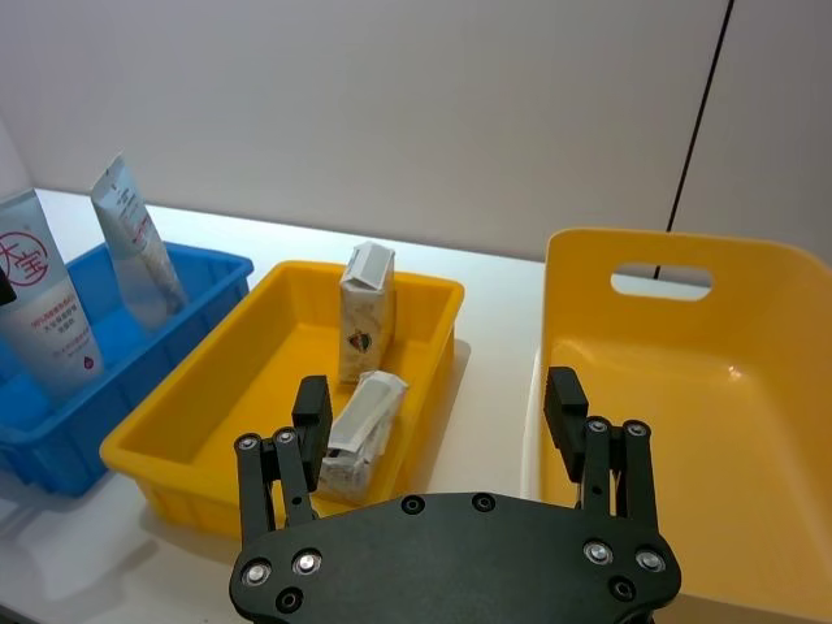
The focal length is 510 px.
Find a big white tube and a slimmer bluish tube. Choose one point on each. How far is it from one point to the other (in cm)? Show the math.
Big white tube: pixel (46, 303), depth ≈ 35.9 cm
Slimmer bluish tube: pixel (131, 239), depth ≈ 40.6 cm
Gap in the image plane ≈ 6.3 cm
Depth gap = 40.6 − 35.9 = 4.7 cm
Distance = √(gap in the image plane² + depth gap²) = √(6.3² + 4.7²) = 7.9 cm
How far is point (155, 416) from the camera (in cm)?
33.3
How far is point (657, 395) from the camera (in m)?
0.43
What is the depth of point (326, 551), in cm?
10.8
